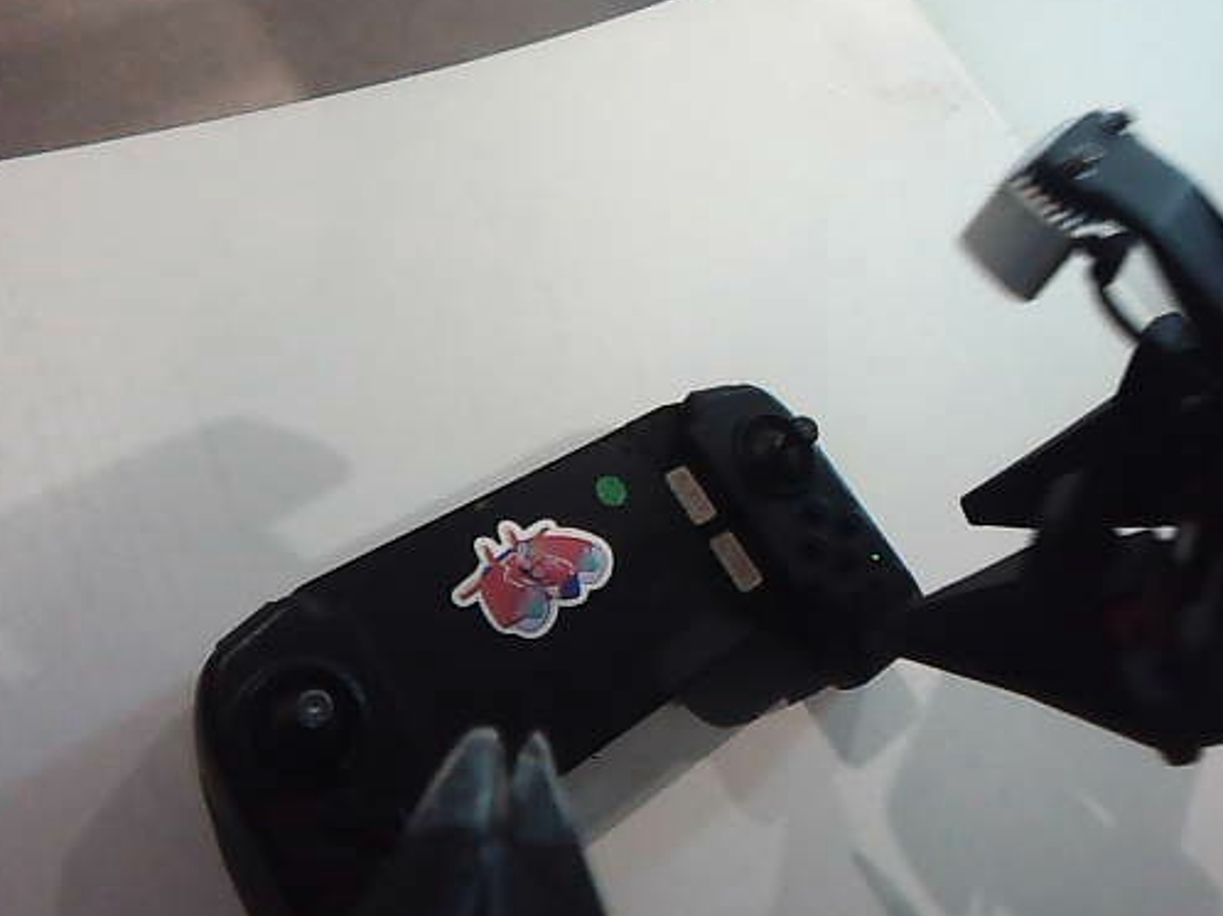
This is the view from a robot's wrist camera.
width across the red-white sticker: 37 millimeters
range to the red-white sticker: 333 millimeters
